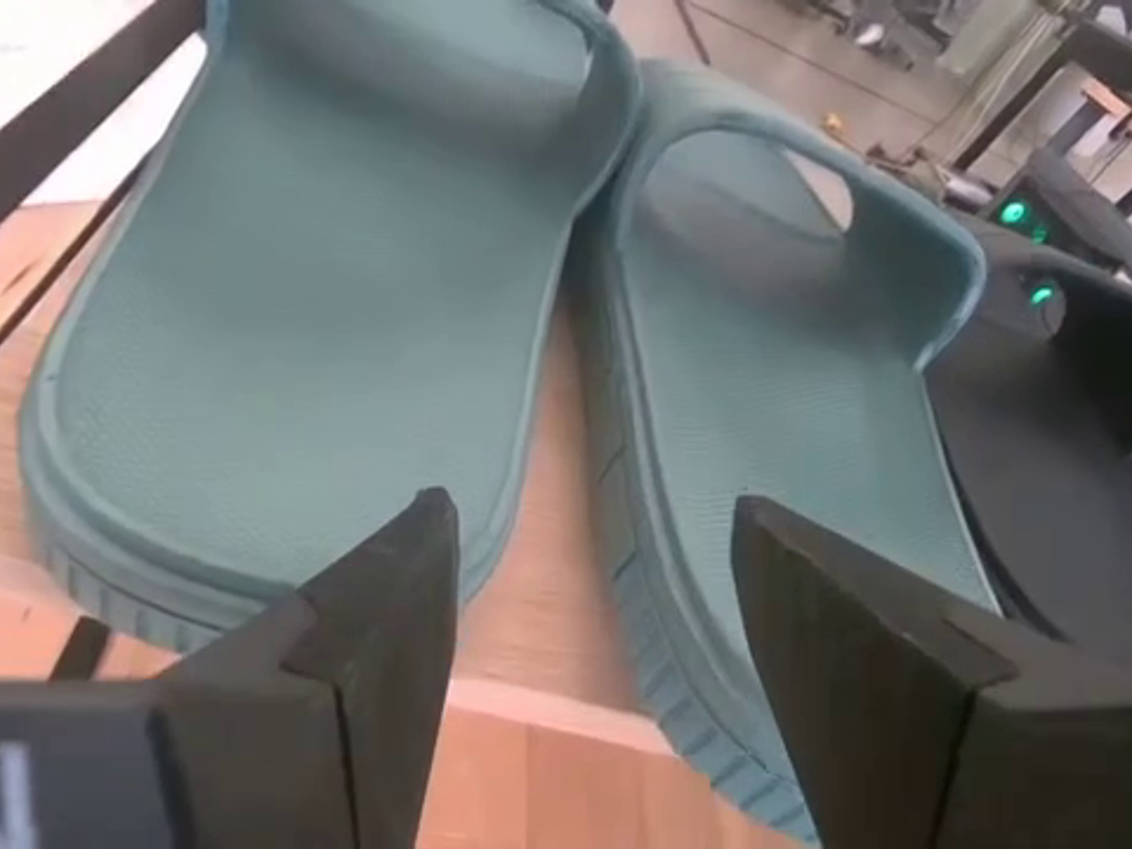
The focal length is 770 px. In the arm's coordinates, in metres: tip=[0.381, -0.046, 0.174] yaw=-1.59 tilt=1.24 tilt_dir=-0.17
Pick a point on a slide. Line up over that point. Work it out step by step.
Slide: at (288, 369)
Going straight down, the gripper lands at: (493, 676)
Error right in the picture ~ -0.048 m
Error up in the picture ~ 0.039 m
Picture right, in the arm's axes = (cos(yaw), sin(yaw)) = (cos(-1.59), sin(-1.59)) = (-0.019, -1.000)
Picture up, in the arm's axes = (-sin(yaw), cos(yaw)) = (1.000, -0.019)
Move = error right * picture right + error up * picture up = -0.048 * (-0.019, -1.000) + 0.039 * (1.000, -0.019) = (0.040, 0.047) m
Goal = tip + move = (0.381, -0.046) + (0.040, 0.047) = (0.421, 0.001) m
Length of the move = sqrt(0.040**2 + 0.047**2) = 0.062 m
Lined up to begin with (within 0.02 m)? 0.062 >= 0.02, so no
